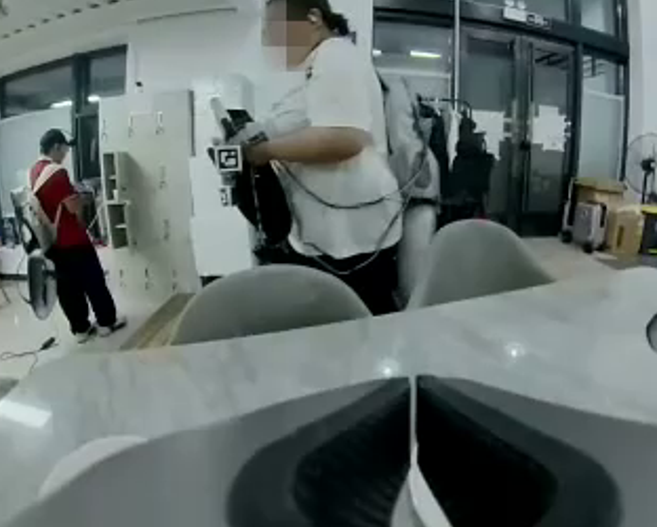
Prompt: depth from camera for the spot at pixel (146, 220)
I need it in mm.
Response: Roughly 2720 mm from the viewpoint.

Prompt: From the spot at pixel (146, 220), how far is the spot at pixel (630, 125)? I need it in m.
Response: Estimated: 5.665 m.

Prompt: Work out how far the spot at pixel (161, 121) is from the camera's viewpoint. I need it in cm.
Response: The spot at pixel (161, 121) sits about 248.6 cm away.

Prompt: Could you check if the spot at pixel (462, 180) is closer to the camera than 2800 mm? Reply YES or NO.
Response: YES

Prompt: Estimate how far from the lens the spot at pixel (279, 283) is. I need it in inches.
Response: Depth: 19.5 in.

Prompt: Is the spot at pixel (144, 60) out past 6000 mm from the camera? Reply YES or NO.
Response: NO

